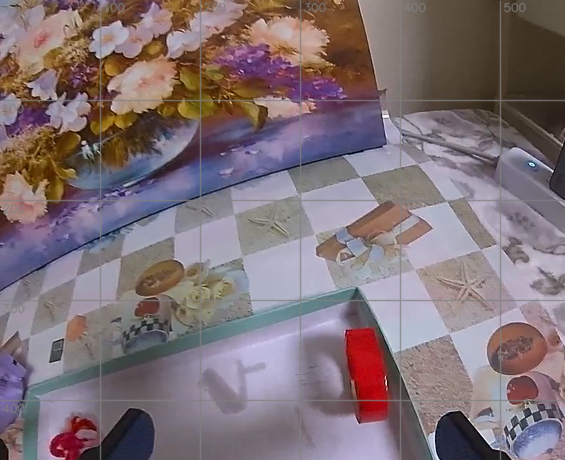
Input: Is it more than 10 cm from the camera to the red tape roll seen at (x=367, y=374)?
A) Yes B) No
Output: A
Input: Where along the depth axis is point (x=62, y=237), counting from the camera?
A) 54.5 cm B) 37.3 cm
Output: B
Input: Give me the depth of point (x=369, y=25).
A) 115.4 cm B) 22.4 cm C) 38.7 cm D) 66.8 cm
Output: C
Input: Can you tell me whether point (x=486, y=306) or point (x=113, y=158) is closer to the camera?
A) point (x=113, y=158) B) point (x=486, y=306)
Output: B
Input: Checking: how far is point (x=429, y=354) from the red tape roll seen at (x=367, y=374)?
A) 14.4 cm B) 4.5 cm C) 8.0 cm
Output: C
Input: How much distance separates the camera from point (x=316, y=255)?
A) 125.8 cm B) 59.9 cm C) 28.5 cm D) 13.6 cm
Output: C
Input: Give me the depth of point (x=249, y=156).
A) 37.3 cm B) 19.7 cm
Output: A
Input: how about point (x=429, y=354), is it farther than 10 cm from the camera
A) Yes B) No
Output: A
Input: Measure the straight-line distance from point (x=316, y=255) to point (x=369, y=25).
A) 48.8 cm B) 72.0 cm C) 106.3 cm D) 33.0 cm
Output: D
